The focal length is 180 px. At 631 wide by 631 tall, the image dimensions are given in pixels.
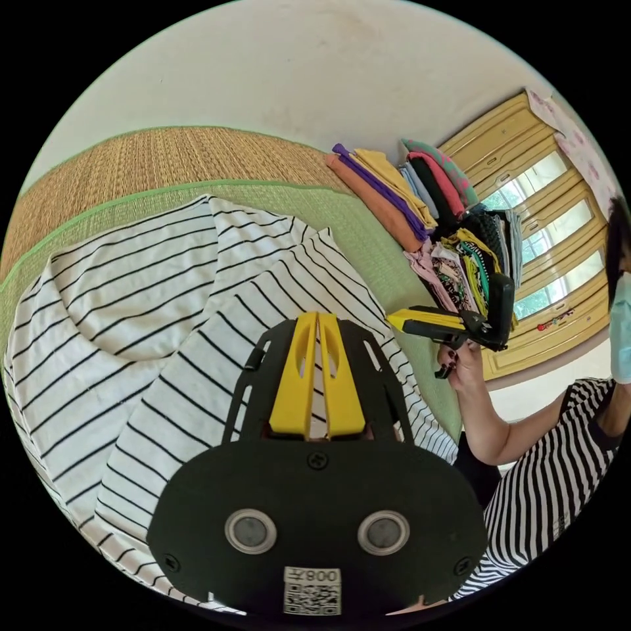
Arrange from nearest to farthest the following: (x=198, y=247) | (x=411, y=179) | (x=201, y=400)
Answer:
1. (x=201, y=400)
2. (x=198, y=247)
3. (x=411, y=179)

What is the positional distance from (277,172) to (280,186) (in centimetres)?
8.7

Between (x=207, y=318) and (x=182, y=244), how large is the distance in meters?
0.13

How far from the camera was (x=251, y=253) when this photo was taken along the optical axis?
0.911ft

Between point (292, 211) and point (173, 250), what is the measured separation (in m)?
0.28

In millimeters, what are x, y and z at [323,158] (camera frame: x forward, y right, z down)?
(710, 31, -803)

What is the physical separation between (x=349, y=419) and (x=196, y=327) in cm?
20.5

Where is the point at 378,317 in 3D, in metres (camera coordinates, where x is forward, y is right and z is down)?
(0.395, 0.135, -0.006)

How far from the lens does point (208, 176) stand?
0.29 metres

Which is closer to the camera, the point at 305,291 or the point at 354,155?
the point at 305,291

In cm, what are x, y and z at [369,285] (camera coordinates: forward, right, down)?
(45.0, 13.3, -8.8)

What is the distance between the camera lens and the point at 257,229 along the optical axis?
0.30 m

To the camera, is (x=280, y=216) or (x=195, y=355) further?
(x=280, y=216)

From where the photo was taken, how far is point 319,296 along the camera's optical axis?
319mm

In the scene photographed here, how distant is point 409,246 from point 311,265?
23.82 inches

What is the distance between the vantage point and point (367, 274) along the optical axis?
1.529 feet

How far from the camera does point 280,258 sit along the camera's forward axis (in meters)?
0.31

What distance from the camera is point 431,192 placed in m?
1.02

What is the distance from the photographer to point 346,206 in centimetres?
58.3

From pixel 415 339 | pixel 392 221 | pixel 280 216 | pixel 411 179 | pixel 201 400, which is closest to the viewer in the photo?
pixel 201 400

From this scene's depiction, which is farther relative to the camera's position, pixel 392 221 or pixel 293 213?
pixel 392 221

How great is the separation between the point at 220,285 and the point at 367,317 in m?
0.28

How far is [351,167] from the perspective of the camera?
616 mm
